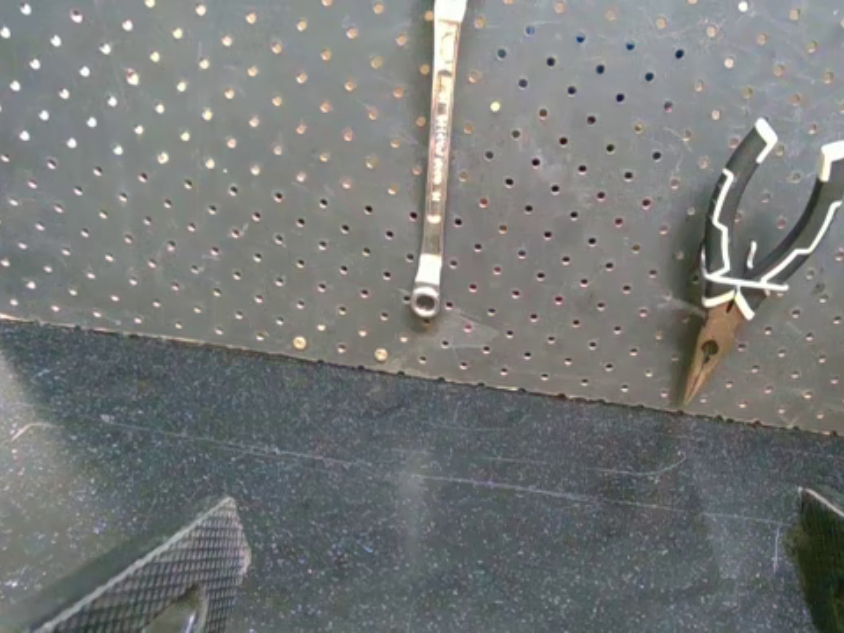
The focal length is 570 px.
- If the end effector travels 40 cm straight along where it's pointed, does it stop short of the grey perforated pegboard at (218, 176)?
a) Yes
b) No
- b
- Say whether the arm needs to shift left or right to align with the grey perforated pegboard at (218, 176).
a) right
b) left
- b
